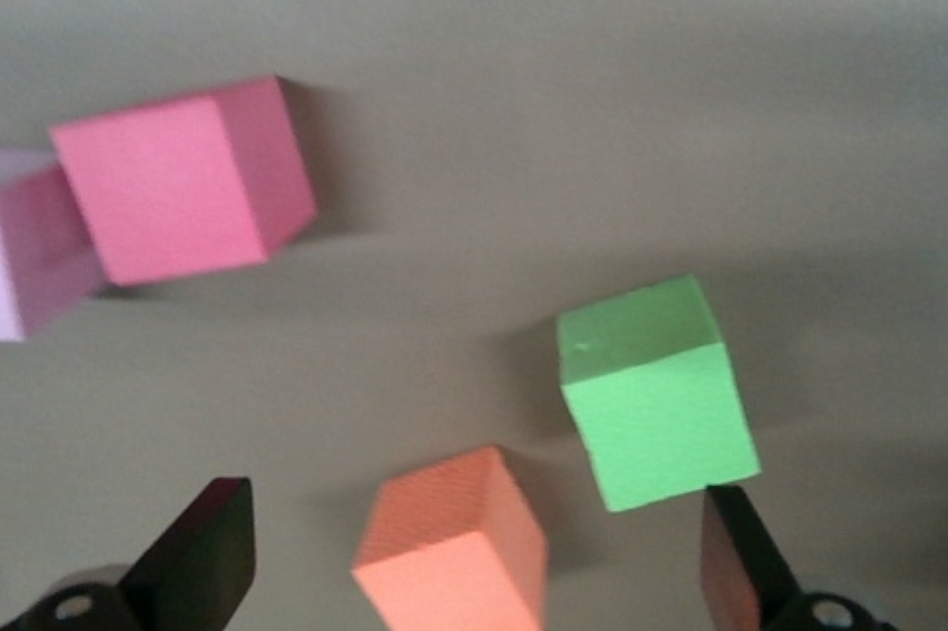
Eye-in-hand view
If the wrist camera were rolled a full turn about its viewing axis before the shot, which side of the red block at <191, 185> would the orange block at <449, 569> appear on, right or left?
right

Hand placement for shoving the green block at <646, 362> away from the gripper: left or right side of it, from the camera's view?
left

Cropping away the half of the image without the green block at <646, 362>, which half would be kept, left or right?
right

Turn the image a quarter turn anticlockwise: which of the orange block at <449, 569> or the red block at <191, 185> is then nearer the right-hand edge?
the orange block

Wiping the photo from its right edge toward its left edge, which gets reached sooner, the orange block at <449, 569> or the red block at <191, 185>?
the orange block

